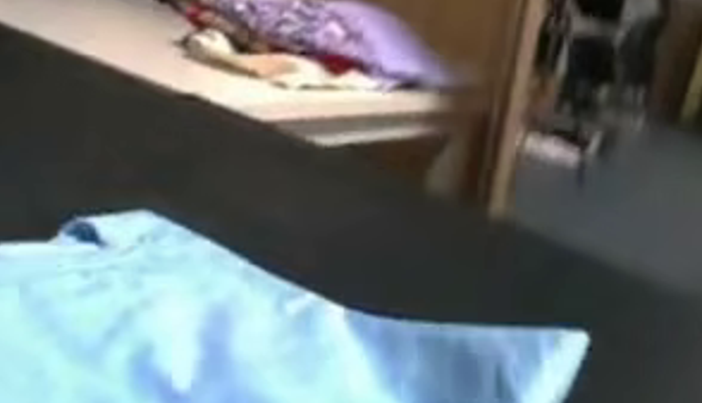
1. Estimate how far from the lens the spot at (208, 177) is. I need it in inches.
22.9 inches
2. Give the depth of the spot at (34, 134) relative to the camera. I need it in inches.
23.9 inches
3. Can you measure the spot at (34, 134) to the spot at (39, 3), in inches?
26.6 inches
